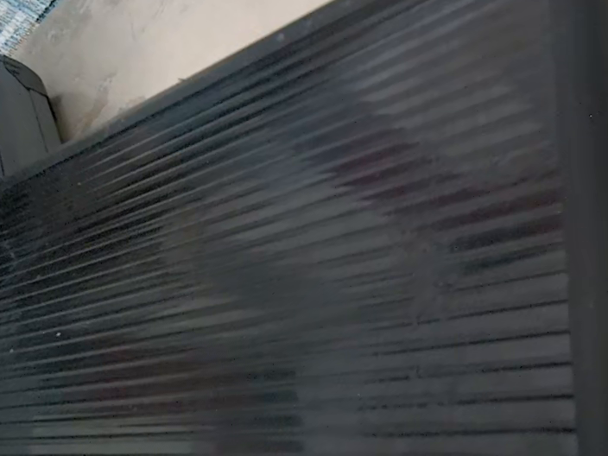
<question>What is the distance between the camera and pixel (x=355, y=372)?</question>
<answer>13.2 centimetres</answer>
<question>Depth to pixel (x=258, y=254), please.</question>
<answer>17.0 centimetres</answer>
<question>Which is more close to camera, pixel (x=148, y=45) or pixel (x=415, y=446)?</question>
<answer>pixel (x=415, y=446)</answer>
